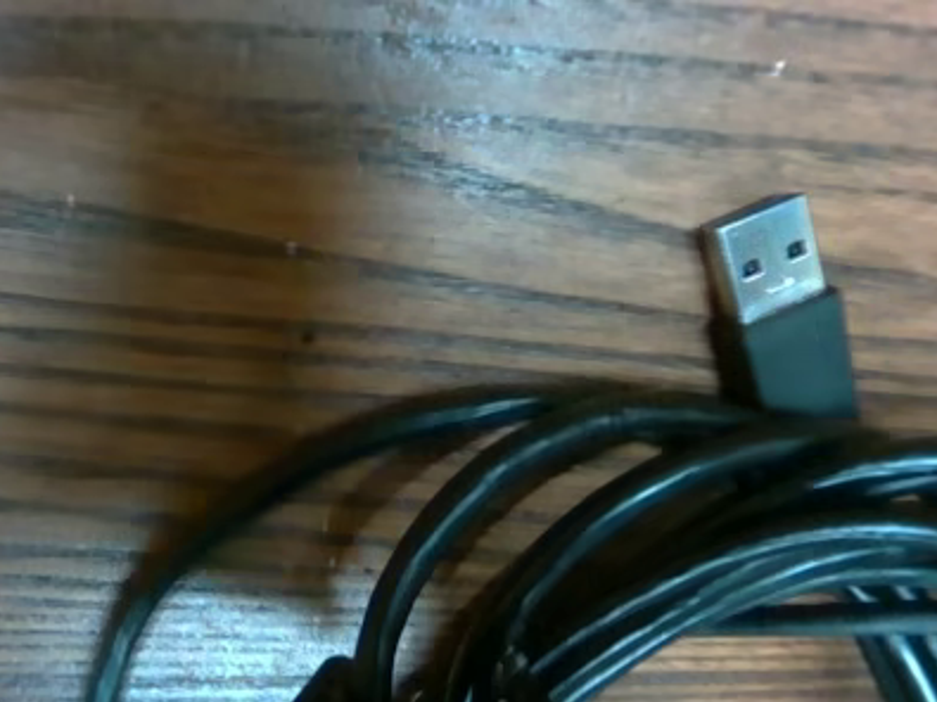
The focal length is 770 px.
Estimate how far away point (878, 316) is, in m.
0.106
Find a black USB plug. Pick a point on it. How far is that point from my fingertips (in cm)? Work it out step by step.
Where the fingertips would meet: pixel (428, 701), depth ≈ 9.5 cm
Black USB plug: pixel (779, 316), depth ≈ 10.0 cm
Ahead = object depth - fingertip depth = 10.0 - 9.5 = 0.5 cm
Right of the fingertips ≈ 4.6 cm
Down from the fingertips ≈ -4.8 cm
Distance = √(ahead² + right² + down²) = √(0.5² + 4.6² + (-4.8)²) = 6.7 cm
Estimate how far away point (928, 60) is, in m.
0.096
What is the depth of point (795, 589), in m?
0.102
